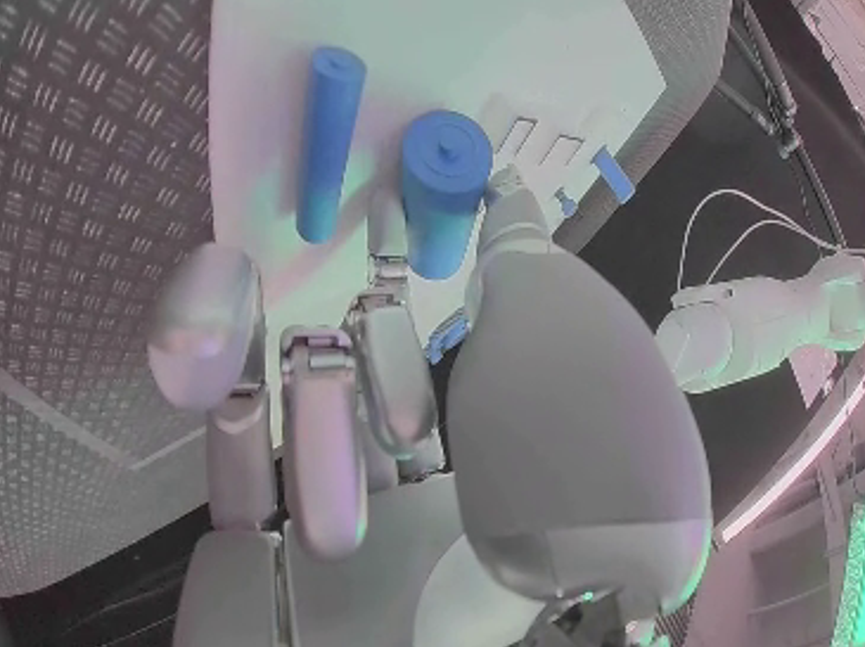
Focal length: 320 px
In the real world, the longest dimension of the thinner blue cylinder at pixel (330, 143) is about 48mm.
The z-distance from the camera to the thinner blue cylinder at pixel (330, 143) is 75mm.
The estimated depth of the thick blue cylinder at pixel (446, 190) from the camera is 109mm.
